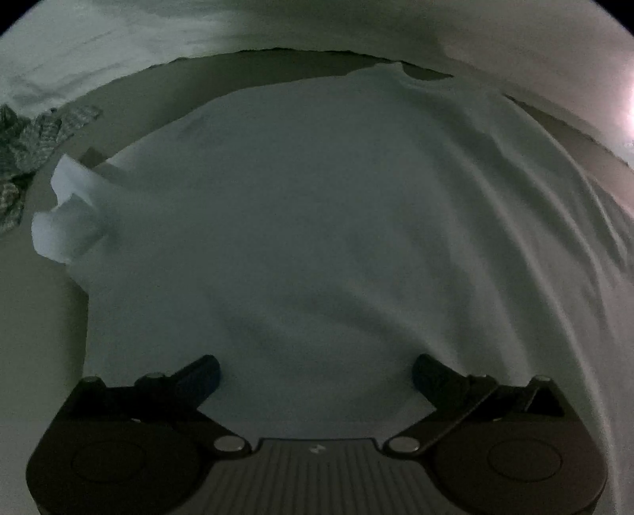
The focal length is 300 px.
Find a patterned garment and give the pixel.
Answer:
[28, 159]

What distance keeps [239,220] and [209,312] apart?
0.066 metres

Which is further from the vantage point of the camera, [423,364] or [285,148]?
[285,148]

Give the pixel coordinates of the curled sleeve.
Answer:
(67, 214)

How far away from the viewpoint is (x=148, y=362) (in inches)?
5.96

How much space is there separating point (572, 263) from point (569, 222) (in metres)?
0.056

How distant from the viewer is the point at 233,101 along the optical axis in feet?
0.790

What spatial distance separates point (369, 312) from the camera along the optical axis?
16.4 centimetres

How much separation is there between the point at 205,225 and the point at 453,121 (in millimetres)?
261

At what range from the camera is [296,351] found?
0.509ft

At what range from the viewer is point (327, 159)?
21.7 centimetres

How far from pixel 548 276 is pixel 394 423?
17.2 centimetres

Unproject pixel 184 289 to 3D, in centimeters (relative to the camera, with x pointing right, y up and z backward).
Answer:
(-7.7, -0.1, -16.8)

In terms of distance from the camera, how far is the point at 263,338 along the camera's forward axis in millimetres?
158

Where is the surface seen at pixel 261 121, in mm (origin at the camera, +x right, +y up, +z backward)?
(-47, 146, -235)

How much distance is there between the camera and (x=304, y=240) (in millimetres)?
185

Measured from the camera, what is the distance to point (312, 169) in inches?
8.35

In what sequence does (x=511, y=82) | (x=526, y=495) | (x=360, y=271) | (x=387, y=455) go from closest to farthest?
1. (x=526, y=495)
2. (x=387, y=455)
3. (x=360, y=271)
4. (x=511, y=82)

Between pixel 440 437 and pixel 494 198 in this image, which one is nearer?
pixel 440 437

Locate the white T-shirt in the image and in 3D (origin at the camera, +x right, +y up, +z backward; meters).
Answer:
[317,222], at (0.002, 0.042, -0.192)
